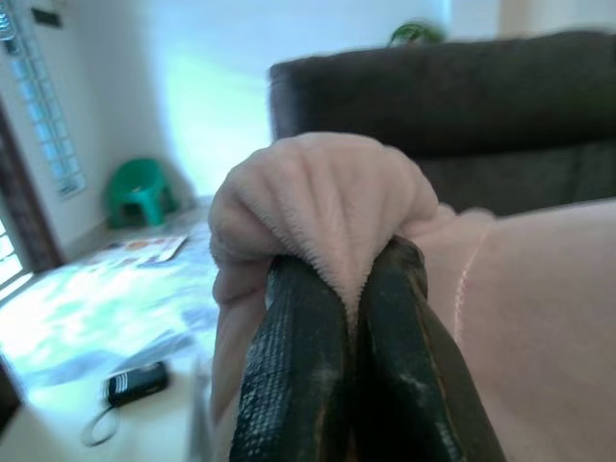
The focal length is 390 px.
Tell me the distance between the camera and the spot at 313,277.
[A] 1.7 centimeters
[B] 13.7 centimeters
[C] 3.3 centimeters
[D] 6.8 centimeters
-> [D] 6.8 centimeters
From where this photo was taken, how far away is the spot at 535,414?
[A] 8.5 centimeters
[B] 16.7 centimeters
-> [A] 8.5 centimeters
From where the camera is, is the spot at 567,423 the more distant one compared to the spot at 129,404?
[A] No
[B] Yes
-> [A] No
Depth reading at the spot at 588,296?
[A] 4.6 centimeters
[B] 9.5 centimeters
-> [B] 9.5 centimeters
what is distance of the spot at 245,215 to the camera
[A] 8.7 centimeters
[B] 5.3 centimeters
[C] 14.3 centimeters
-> [A] 8.7 centimeters
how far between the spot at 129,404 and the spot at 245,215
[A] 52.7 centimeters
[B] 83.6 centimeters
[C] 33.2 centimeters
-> [B] 83.6 centimeters
